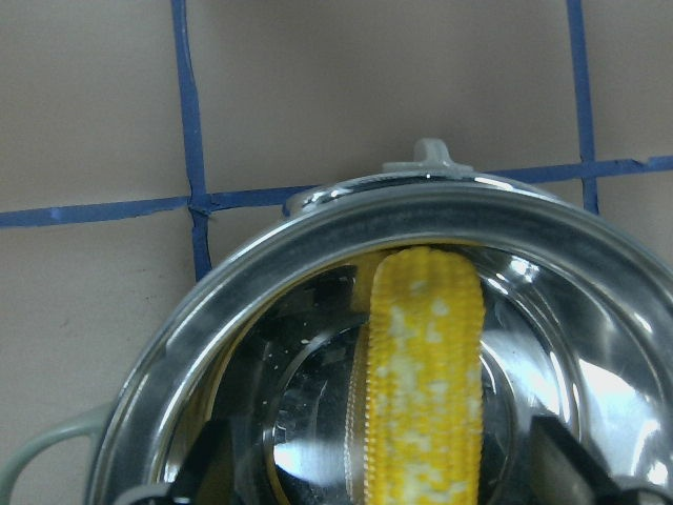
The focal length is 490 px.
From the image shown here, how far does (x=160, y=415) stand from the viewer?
158mm

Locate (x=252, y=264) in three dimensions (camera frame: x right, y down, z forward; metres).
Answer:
(-0.028, 0.003, 0.158)

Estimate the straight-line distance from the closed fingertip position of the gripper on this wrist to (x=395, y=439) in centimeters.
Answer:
5.3

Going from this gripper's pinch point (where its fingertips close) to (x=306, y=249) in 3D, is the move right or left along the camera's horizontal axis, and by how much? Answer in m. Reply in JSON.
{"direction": "left", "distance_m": 0.023}

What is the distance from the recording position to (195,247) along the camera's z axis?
0.284m

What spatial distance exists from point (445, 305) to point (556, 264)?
48 mm

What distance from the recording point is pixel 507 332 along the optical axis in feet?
0.781

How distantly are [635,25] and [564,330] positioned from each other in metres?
0.220

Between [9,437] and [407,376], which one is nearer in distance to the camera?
[407,376]

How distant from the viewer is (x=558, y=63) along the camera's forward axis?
0.305m

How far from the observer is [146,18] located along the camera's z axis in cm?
27.8

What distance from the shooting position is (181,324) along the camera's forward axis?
0.512ft

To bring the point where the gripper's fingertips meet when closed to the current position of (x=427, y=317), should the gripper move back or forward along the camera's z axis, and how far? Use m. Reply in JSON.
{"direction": "forward", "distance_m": 0.045}

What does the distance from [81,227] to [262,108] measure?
12.4cm

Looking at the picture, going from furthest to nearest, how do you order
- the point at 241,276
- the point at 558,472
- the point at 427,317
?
the point at 427,317 > the point at 241,276 > the point at 558,472

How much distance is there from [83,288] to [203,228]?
0.076 meters

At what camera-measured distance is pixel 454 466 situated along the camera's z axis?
8.21 inches

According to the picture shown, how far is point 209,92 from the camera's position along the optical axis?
282mm

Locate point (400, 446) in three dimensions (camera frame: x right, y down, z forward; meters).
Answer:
(0.026, 0.082, 0.208)

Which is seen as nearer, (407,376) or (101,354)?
(407,376)

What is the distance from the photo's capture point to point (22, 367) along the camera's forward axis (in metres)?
0.277

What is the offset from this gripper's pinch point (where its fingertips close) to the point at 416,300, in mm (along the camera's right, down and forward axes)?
(20, -38, 45)

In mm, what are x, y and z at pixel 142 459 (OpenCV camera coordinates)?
(-64, 66, 157)

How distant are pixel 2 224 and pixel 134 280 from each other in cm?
7.7

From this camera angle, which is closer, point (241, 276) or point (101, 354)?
point (241, 276)

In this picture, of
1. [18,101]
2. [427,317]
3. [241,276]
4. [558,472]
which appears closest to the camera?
[558,472]

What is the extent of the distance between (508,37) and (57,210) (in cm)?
28.6
